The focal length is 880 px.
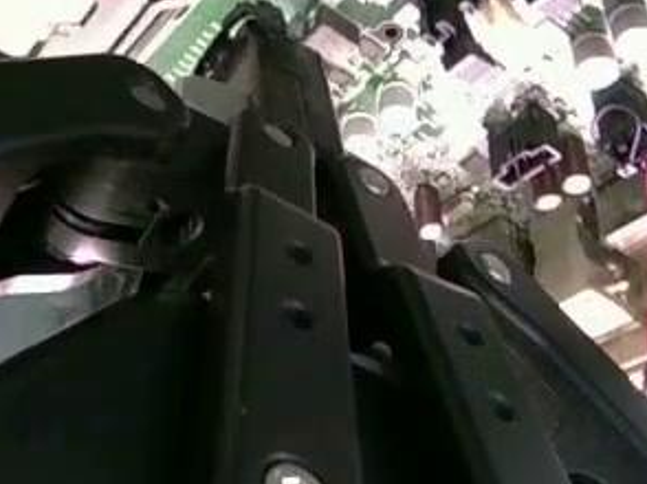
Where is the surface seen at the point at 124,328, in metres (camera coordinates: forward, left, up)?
(0.082, 0.019, -0.008)

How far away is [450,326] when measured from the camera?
0.097 m

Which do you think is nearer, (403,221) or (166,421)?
(166,421)

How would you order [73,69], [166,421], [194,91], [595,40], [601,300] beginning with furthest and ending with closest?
[601,300]
[595,40]
[194,91]
[73,69]
[166,421]

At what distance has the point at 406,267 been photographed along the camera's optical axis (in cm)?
10.6

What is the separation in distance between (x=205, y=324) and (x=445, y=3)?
103 millimetres

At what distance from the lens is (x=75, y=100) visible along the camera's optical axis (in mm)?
103

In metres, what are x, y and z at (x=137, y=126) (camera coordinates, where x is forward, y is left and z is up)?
(0.106, 0.023, 0.014)

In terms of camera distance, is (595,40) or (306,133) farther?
(595,40)

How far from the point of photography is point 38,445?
67 mm

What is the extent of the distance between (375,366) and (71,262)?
1.59 inches

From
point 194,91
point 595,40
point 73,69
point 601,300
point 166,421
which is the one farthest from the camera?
point 601,300

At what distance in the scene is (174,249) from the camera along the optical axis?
0.108m

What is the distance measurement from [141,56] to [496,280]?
100 millimetres

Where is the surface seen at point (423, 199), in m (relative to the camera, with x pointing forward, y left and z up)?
(0.219, -0.024, 0.011)

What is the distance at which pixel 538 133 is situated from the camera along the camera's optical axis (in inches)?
7.67

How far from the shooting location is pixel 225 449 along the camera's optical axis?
0.068 m

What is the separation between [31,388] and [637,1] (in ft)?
0.480

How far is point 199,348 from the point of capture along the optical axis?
84 mm

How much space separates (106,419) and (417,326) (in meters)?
0.037

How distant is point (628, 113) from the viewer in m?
0.186

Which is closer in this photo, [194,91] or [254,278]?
[254,278]

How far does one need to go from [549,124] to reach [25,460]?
0.156 meters
